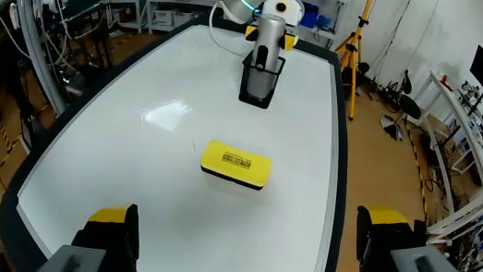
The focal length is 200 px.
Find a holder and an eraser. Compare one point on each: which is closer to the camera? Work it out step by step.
Holder: pixel (259, 83), depth ≈ 39.2 cm
Eraser: pixel (235, 165), depth ≈ 30.0 cm
Depths: 30.0 < 39.2
Answer: eraser
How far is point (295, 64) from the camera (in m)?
0.607
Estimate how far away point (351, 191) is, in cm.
120.5
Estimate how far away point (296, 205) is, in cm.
29.2
